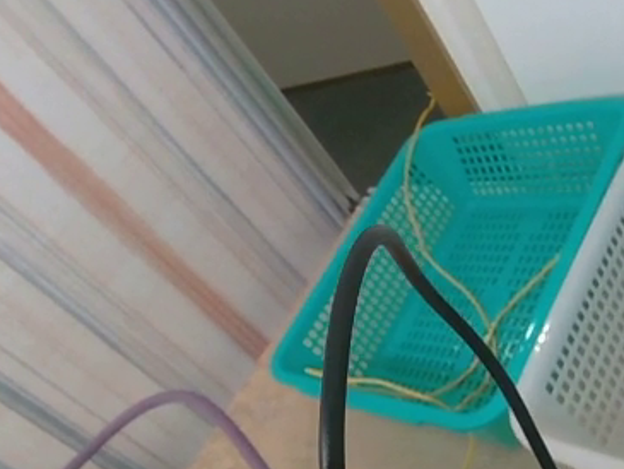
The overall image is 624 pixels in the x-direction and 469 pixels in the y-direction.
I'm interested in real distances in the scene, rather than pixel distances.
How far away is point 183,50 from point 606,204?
54.2 cm

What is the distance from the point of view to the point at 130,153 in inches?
31.77

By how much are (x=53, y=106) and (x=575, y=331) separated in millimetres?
581

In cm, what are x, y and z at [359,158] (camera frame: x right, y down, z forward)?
(19.5, -30.5, 273.9)

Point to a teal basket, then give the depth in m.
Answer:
(508, 115), 0.698 m

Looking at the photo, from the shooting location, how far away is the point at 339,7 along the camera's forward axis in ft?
9.616

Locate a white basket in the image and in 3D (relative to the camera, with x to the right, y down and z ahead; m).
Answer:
(611, 273), at (0.232, 0.030, 0.513)

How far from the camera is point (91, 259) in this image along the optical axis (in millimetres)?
778

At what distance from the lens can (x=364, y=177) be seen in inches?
102.56

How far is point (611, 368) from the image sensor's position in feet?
1.633

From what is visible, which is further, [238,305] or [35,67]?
[238,305]

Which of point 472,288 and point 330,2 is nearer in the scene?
point 472,288

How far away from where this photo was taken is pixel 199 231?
867mm

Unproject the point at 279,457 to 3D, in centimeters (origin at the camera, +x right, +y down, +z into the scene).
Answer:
(-3.4, 23.7, 70.5)

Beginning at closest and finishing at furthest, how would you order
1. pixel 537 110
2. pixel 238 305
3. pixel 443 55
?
pixel 537 110
pixel 443 55
pixel 238 305

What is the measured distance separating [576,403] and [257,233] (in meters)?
0.538

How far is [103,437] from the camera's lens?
2.568ft

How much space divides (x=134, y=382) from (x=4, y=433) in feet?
0.500

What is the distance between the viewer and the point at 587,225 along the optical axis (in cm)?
52.9

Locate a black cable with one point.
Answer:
(330, 375)
